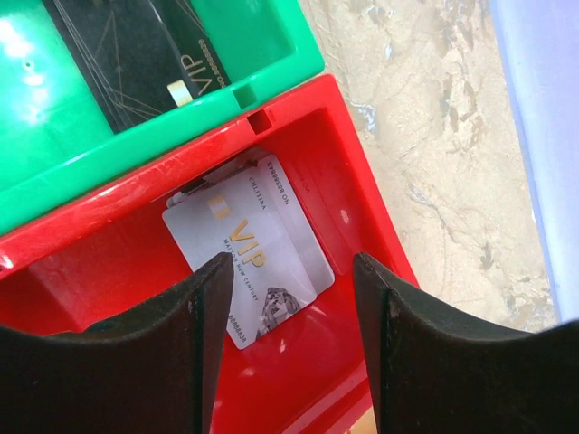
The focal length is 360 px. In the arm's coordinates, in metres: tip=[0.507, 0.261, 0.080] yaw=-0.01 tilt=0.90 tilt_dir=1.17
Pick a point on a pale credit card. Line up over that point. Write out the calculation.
Pale credit card: pixel (250, 216)
Going straight down, the gripper lands at: (257, 245)
Error right in the picture ≈ -0.004 m
Error up in the picture ≈ 0.016 m
Picture right, in the arm's axes = (cos(yaw), sin(yaw)) = (cos(-0.01), sin(-0.01)) = (1.000, -0.010)
Picture up, in the arm's axes = (-sin(yaw), cos(yaw)) = (0.010, 1.000)
Move = error right * picture right + error up * picture up = -0.004 * (1.000, -0.010) + 0.016 * (0.010, 1.000) = (-0.004, 0.016) m
New position = tip + move = (0.507, 0.261) + (-0.004, 0.016) = (0.503, 0.277) m
Distance to move = sqrt((-0.004)^2 + 0.016^2) = 0.016 m
Lined up before moving (within 0.02 m)? 0.016 < 0.02, so yes
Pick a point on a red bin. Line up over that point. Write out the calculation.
Red bin: pixel (103, 253)
Going straight down, the gripper lands at: (257, 245)
Error right in the picture ≈ -0.074 m
Error up in the picture ≈ -0.002 m
Picture right, in the arm's axes = (cos(yaw), sin(yaw)) = (cos(-0.01), sin(-0.01)) = (1.000, -0.010)
Picture up, in the arm's axes = (-sin(yaw), cos(yaw)) = (0.010, 1.000)
Move = error right * picture right + error up * picture up = -0.074 * (1.000, -0.010) + (-0.002) * (0.010, 1.000) = (-0.074, -0.001) m
New position = tip + move = (0.507, 0.261) + (-0.074, -0.001) = (0.433, 0.260) m
Distance to move = sqrt((-0.074)^2 + (-0.001)^2) = 0.074 m
Lined up before moving (within 0.02 m)? 0.074 >= 0.02, so no
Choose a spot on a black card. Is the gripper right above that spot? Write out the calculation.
Black card: pixel (146, 56)
Going straight down, the gripper lands at: (257, 245)
Error right in the picture ≈ -0.053 m
Error up in the picture ≈ 0.092 m
Picture right, in the arm's axes = (cos(yaw), sin(yaw)) = (cos(-0.01), sin(-0.01)) = (1.000, -0.010)
Picture up, in the arm's axes = (-sin(yaw), cos(yaw)) = (0.010, 1.000)
Move = error right * picture right + error up * picture up = -0.053 * (1.000, -0.010) + 0.092 * (0.010, 1.000) = (-0.052, 0.093) m
New position = tip + move = (0.507, 0.261) + (-0.052, 0.093) = (0.455, 0.354) m
Distance to move = sqrt((-0.052)^2 + 0.093^2) = 0.107 m
Lined up (within 0.02 m)? 0.107 >= 0.02, so no
